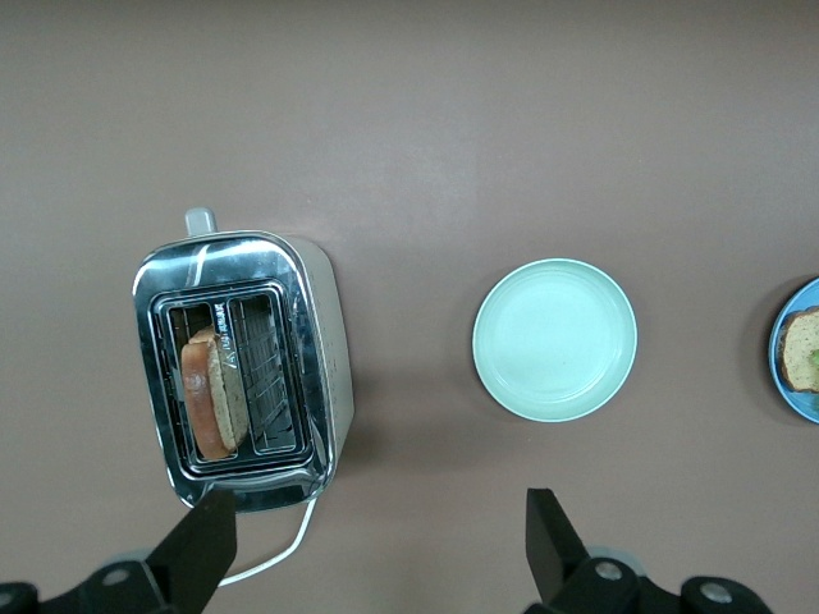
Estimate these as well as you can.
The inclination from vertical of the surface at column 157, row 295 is 83°.
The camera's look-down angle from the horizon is 84°.
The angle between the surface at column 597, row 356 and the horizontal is 3°.
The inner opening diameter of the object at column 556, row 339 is 18 cm.
